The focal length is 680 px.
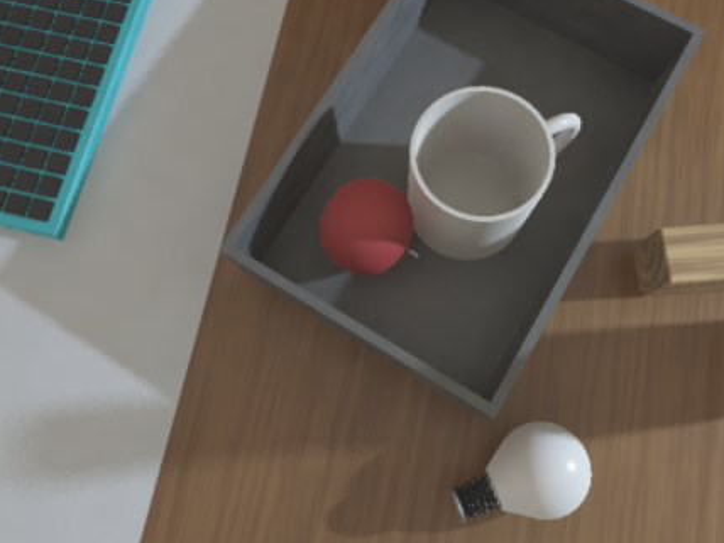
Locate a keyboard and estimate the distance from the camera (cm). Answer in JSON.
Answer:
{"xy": [44, 61], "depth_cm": 53.3}

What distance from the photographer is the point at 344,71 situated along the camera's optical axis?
45.5 centimetres

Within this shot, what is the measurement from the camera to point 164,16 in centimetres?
55.6

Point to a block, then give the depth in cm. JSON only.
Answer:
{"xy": [714, 257], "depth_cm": 43.6}

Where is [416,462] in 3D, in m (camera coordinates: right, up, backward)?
(0.038, -0.131, -0.474)

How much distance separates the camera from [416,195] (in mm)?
427

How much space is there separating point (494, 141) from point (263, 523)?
0.310m

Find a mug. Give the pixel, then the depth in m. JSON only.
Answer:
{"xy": [481, 170], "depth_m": 0.507}

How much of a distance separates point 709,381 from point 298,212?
1.046 ft

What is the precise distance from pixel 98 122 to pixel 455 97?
0.934 feet

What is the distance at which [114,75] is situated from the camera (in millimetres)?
532

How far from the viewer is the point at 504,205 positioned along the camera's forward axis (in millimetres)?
501

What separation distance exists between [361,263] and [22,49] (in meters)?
0.334

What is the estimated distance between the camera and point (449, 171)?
1.668 ft

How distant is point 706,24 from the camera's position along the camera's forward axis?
20.90 inches

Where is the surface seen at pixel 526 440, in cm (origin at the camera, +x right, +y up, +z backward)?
(10.3, -10.5, -42.6)

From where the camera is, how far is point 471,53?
20.95 inches
